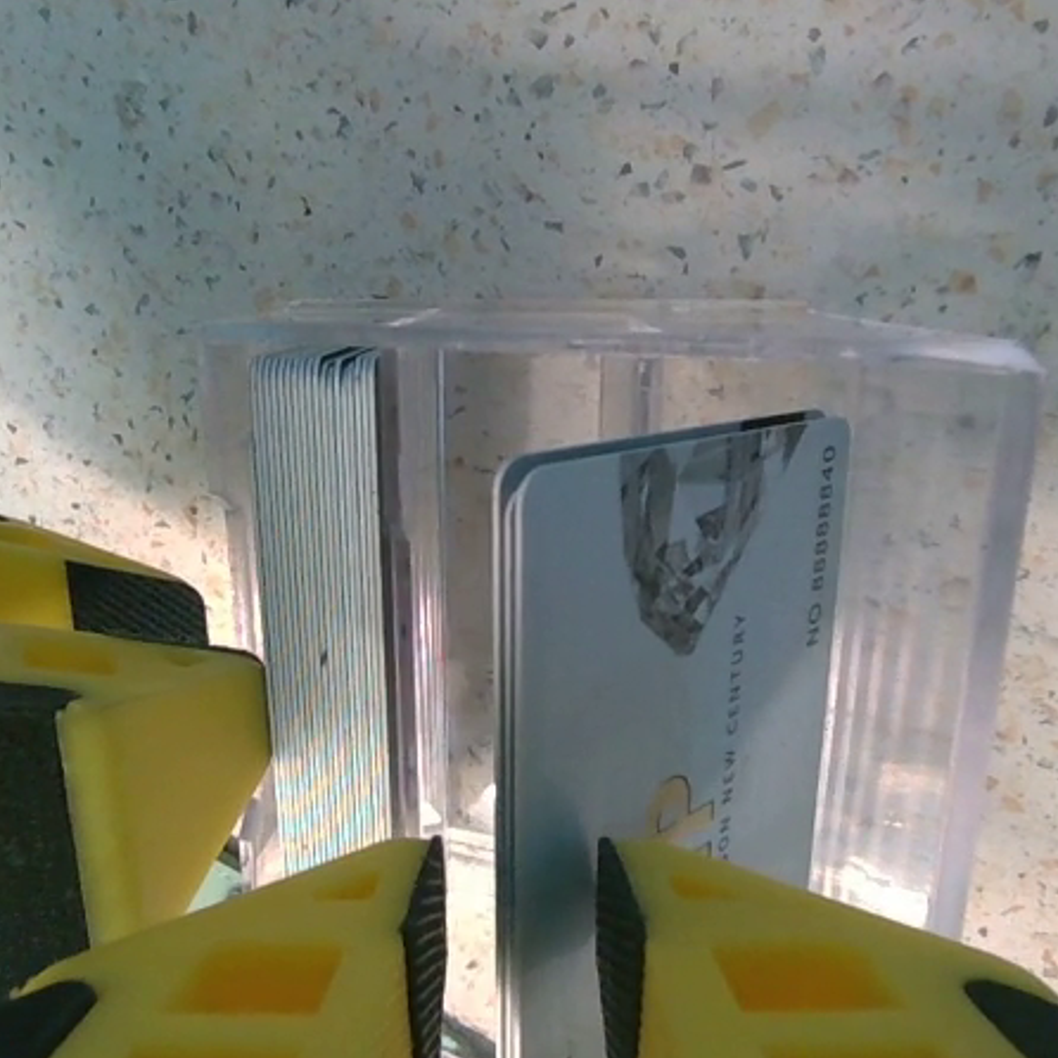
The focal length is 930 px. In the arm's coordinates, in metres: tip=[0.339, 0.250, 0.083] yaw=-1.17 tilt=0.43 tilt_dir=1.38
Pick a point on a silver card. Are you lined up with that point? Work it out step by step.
Silver card: at (682, 674)
Where the gripper would land: (520, 883)
Gap right in the image ≈ 0.011 m
Gap up in the image ≈ 0.016 m
Image right, in the arm's axes = (cos(yaw), sin(yaw)) = (cos(-1.17), sin(-1.17)) = (0.390, -0.921)
Image up, in the arm's axes = (-sin(yaw), cos(yaw)) = (0.921, 0.390)
Move = gap right · image right + gap up · image up = 0.011 · (0.390, -0.921) + 0.016 · (0.921, 0.390) = (0.019, -0.004) m
New position = tip + move = (0.339, 0.250) + (0.019, -0.004) = (0.358, 0.246) m
Length of the move = √(0.019² + (-0.004)²) = 0.019 m
Lined up (within 0.02 m)? 0.019 < 0.02, so yes
